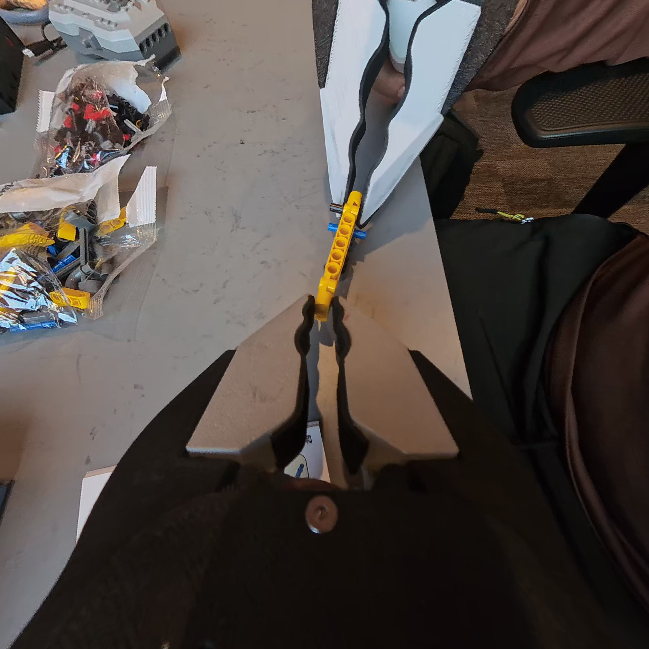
> Point column 593, row 442: more than 40 cm from the lens or not? Return a boolean.
False
> Which is nearer to the camera, would you say: the chair at column 579, row 105 or point column 361, row 408?
point column 361, row 408
> Distance from point column 223, row 402 to the chair at column 579, row 105, in centimetres?
34.8
> Tell me how far into the scene the grey table at column 245, row 168 sits, measured from the camera. (Unit: centimetres)
21.5
